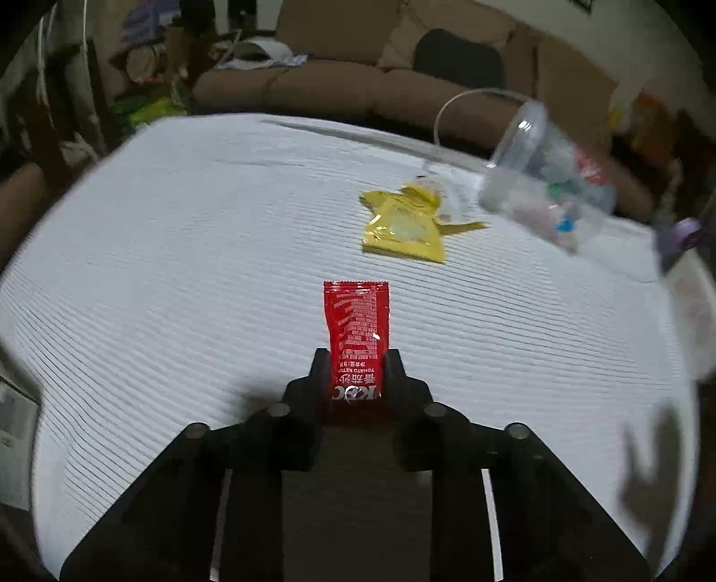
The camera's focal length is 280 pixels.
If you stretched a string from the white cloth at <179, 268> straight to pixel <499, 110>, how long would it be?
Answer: 94.0 cm
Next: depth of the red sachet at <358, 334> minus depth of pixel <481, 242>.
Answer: -6.4 cm
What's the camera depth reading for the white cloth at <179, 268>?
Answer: 14.9 cm
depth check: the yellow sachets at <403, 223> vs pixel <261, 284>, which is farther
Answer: the yellow sachets at <403, 223>
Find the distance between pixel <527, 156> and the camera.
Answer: 17.1 cm
